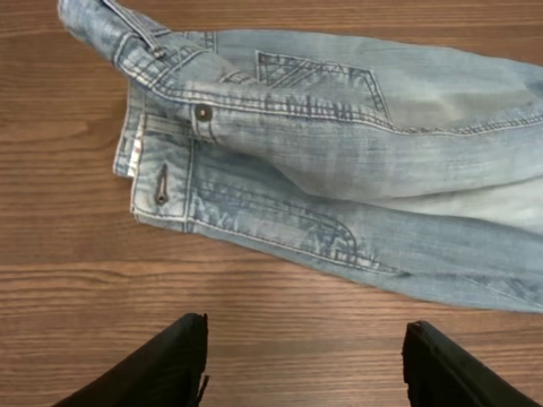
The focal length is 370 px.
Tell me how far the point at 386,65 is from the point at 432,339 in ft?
1.036

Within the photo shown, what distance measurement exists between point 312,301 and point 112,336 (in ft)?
0.531

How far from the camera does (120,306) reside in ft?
1.011

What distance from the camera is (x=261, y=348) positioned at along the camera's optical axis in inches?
11.72

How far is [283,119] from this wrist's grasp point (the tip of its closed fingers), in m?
0.132

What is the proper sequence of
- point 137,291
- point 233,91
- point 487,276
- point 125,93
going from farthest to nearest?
point 125,93
point 137,291
point 487,276
point 233,91

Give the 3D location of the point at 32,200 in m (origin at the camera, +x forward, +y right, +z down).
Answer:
(0.327, -0.199, -0.002)

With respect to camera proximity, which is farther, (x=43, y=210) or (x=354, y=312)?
(x=43, y=210)

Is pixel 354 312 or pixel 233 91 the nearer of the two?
pixel 233 91

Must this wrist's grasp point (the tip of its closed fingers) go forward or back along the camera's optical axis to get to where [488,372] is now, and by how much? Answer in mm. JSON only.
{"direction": "back", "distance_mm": 34}

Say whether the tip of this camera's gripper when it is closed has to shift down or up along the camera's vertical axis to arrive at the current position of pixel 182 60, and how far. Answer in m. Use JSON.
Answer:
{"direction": "up", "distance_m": 0.113}

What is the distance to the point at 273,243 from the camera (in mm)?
287

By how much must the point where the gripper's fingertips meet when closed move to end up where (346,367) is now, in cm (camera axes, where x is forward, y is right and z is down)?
(19.7, 5.2, 9.9)

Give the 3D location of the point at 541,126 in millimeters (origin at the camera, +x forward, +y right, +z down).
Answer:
(273, 217, -63)

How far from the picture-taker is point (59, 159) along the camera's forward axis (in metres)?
0.333

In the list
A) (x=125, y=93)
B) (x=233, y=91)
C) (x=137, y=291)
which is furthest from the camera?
(x=125, y=93)

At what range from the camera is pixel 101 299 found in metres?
0.310

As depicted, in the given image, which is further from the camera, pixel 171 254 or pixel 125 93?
pixel 125 93

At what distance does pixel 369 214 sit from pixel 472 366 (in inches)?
8.77

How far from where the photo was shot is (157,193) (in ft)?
0.901

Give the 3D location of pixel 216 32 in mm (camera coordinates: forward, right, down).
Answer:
(348, -50, -160)

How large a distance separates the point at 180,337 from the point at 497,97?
1.186 feet

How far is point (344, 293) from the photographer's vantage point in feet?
0.991

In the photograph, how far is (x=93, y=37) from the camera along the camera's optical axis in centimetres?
20.1

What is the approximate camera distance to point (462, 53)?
33.4 centimetres

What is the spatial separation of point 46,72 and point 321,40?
250 millimetres

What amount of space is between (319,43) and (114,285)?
27.9cm
